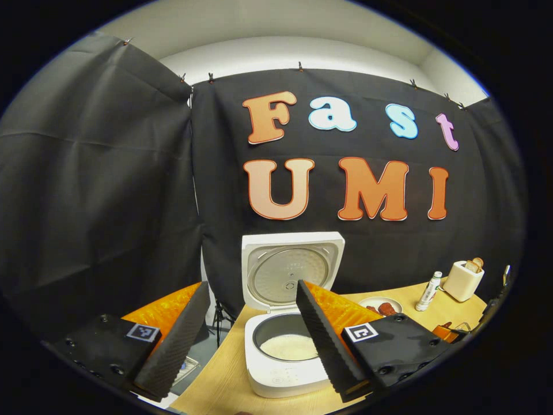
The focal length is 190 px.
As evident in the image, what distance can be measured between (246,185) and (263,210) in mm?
165

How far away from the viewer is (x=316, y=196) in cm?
82.2

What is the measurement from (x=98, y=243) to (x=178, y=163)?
1.885ft

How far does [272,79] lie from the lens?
0.810 metres

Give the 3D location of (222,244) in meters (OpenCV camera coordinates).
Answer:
(-0.286, 0.224, 0.939)

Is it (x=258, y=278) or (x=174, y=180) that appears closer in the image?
(x=258, y=278)

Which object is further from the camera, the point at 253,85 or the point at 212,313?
the point at 212,313

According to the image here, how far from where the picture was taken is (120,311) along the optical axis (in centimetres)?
34.3

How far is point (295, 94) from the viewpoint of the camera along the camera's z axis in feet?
2.622

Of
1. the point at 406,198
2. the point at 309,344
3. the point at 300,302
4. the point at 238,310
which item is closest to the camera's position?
the point at 300,302

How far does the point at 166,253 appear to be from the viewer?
25.83 inches

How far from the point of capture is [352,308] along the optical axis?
9.7 cm

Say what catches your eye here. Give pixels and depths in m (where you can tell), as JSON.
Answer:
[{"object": "rice cooker", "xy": [286, 346], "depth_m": 0.398}, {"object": "table", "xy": [223, 380]}]

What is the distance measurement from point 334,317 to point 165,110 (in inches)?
39.32

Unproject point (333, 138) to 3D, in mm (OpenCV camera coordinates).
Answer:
(277, -369, 789)

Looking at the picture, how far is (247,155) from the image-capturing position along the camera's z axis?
0.871 metres

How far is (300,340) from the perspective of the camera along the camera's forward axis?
0.419m

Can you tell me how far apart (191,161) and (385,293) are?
1.264 metres
